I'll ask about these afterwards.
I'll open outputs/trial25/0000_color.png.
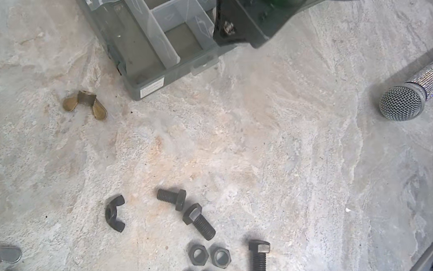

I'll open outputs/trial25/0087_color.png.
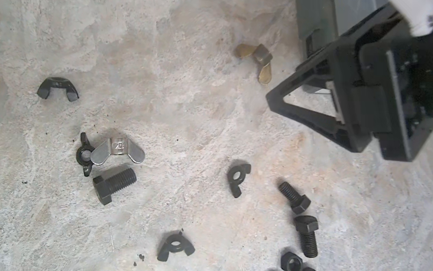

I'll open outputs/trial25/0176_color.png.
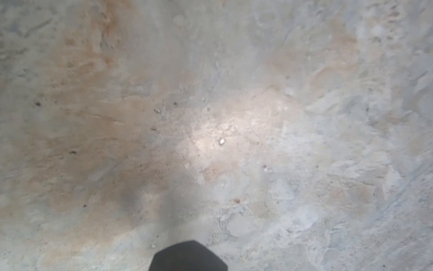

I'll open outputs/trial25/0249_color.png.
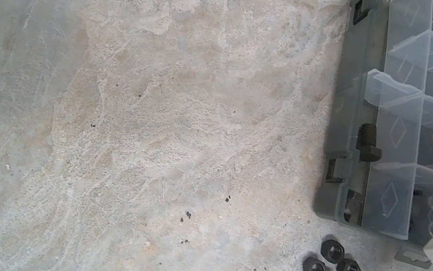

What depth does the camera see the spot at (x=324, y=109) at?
36.1 centimeters
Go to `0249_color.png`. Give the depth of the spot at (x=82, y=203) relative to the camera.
25.7 centimeters
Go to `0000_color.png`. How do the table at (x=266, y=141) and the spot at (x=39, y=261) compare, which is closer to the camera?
the spot at (x=39, y=261)
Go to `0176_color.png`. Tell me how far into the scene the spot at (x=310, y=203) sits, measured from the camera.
12.6 centimeters
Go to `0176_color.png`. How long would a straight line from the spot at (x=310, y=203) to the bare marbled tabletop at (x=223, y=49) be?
7.7 centimeters
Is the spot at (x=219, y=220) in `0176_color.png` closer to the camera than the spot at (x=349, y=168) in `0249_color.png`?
yes
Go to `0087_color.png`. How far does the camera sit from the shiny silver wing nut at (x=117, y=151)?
26.0 centimeters
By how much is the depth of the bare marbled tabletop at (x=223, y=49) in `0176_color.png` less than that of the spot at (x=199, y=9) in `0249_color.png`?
24.2 centimeters
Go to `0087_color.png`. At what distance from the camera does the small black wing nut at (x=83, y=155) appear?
26.1 centimeters
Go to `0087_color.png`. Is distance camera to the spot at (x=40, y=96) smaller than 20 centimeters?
no
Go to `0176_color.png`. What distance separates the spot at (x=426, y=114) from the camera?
12.1 centimeters
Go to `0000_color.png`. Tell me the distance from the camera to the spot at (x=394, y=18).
52.1 centimeters
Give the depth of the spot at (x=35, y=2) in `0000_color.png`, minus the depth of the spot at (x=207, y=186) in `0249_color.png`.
6.4 centimeters
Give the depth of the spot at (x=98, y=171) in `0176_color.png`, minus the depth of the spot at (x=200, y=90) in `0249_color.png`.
-22.2 centimeters
